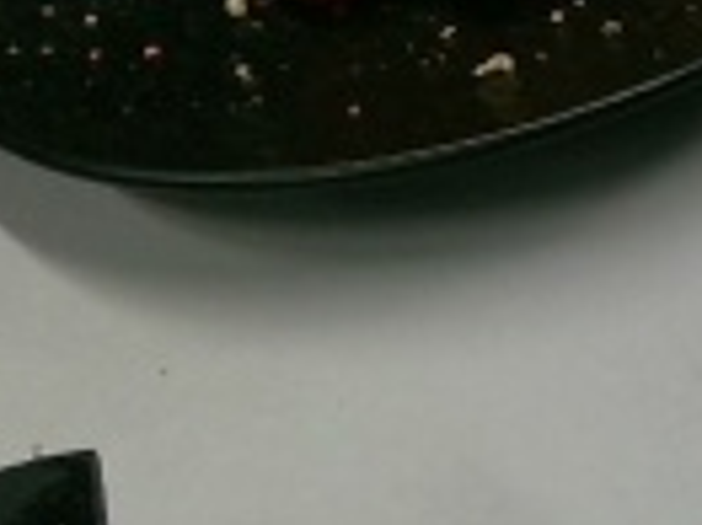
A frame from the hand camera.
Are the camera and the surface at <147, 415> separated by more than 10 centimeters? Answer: yes
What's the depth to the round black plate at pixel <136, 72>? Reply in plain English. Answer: Close to 21.6 centimeters.
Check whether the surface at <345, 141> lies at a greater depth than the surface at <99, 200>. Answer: no
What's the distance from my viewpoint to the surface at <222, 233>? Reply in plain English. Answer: I'd estimate 20.1 centimeters.
